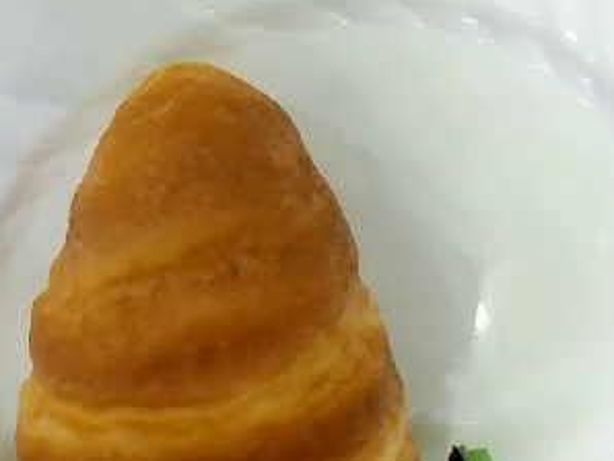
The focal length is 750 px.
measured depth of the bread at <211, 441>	4 inches.
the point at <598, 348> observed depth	6 inches.
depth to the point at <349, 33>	4 inches.
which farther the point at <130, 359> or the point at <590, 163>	The point at <590, 163>.
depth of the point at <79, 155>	4 inches.
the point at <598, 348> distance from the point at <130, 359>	4 inches.
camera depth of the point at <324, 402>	4 inches.
